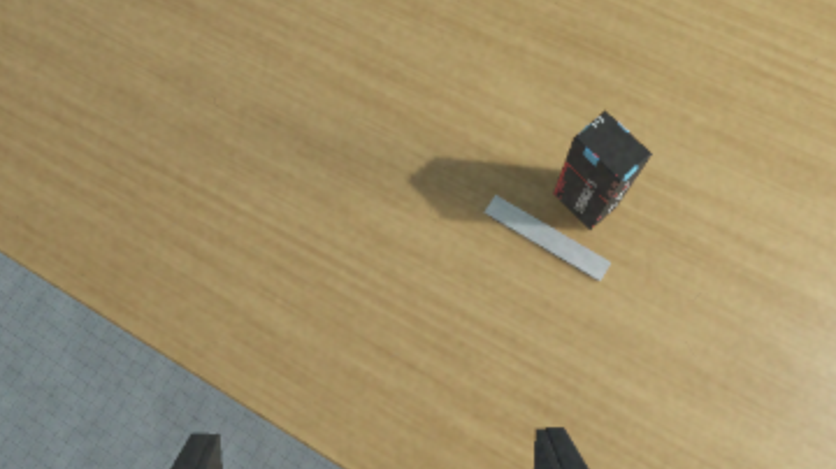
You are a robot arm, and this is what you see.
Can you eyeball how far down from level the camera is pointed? Around 75 deg.
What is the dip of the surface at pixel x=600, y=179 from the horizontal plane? Around 89 deg.
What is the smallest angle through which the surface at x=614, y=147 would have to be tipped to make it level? Around 0 deg.
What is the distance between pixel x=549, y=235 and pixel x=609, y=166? Around 8.9 centimeters.
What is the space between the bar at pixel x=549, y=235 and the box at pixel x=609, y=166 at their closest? Around 1.1 centimeters.
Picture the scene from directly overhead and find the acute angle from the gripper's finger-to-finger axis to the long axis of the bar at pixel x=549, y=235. Around 35 deg.
